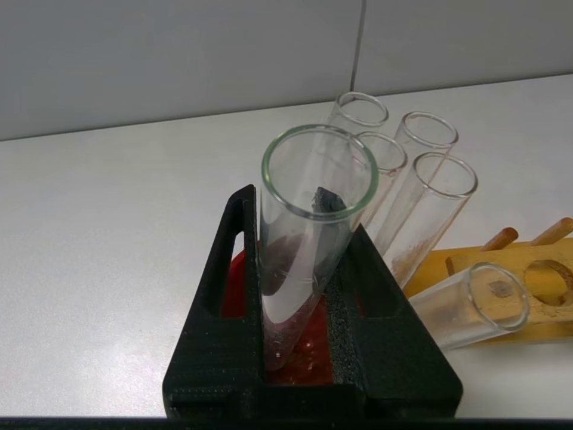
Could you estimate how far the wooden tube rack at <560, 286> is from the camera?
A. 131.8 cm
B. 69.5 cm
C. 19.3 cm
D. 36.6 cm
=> C.
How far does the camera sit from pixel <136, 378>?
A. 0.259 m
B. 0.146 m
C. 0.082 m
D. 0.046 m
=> A.
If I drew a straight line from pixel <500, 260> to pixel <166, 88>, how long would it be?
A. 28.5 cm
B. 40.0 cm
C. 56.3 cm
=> A.
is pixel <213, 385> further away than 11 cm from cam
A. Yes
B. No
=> B.
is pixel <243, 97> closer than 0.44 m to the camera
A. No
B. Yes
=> B.
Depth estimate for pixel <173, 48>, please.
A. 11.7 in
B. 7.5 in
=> A.
